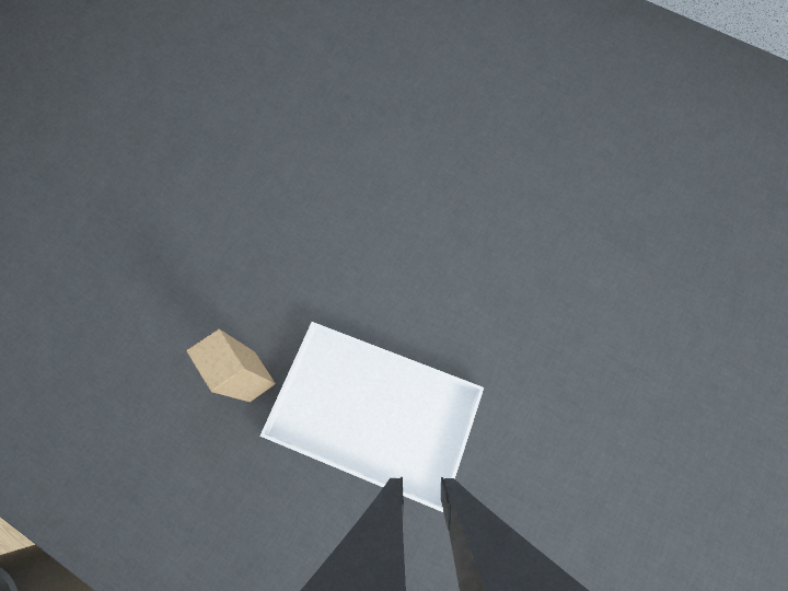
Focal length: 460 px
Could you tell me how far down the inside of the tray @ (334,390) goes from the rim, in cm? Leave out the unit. 2
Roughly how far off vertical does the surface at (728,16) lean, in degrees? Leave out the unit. 0
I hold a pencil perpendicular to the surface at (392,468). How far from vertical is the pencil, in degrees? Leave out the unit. 0
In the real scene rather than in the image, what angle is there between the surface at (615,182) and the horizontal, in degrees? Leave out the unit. 0
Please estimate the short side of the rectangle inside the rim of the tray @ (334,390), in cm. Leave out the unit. 12
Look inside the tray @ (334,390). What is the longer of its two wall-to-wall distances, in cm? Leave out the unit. 19
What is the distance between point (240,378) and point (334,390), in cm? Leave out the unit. 12
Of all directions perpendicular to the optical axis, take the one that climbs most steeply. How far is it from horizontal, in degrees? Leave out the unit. 17
